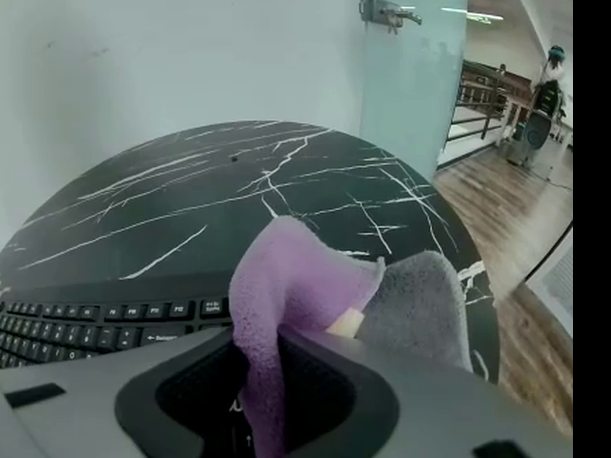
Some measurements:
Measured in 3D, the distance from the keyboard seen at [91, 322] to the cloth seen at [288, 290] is 6 inches.
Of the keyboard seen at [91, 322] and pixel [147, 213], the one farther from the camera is pixel [147, 213].
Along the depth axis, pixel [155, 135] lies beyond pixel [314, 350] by 16 inches.
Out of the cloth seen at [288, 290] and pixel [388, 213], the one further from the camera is pixel [388, 213].
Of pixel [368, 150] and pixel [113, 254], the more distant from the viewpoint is pixel [368, 150].
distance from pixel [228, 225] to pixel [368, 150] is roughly 11 inches
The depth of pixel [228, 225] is 9 inches.
